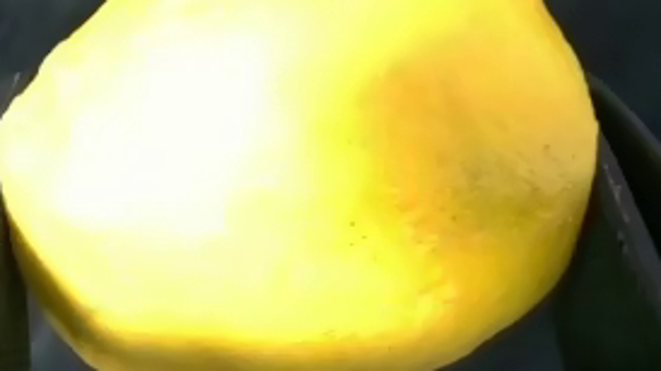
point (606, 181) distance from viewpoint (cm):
10
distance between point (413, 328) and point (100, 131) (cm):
4
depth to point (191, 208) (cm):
8
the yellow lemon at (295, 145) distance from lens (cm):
8
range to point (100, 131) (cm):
8
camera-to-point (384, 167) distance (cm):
8
